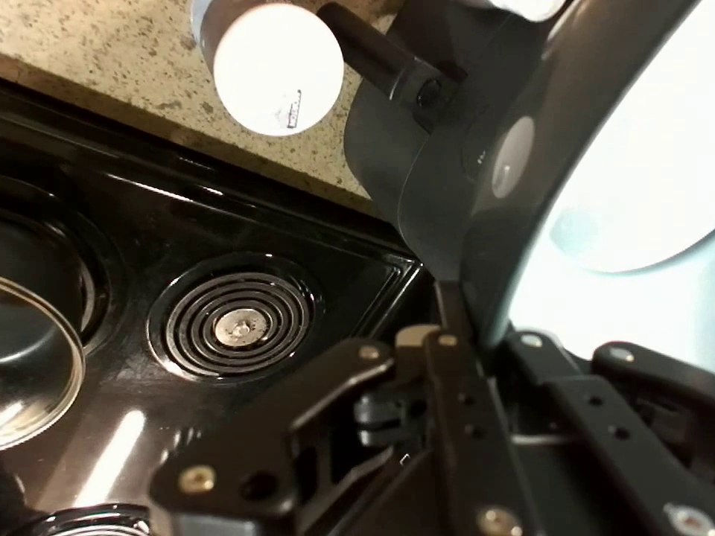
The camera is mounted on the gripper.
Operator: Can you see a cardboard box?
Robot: No
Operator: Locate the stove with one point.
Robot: 132,313
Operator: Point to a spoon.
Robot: No spoon in this image
